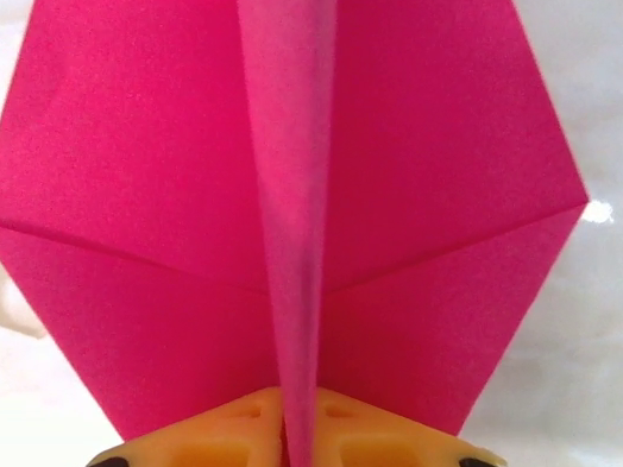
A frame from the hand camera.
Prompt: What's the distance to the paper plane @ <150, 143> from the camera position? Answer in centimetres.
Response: It's roughly 8.5 centimetres from the lens.

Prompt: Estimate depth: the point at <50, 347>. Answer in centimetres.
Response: It's roughly 9.6 centimetres from the lens.

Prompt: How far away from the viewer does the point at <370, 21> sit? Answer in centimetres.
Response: 7.9 centimetres or so.

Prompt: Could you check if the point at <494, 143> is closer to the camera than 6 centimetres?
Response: Nope

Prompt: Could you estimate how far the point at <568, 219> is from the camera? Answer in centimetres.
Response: Roughly 8.5 centimetres from the viewpoint.

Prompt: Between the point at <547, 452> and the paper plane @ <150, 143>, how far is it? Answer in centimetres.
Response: roughly 9.9 centimetres

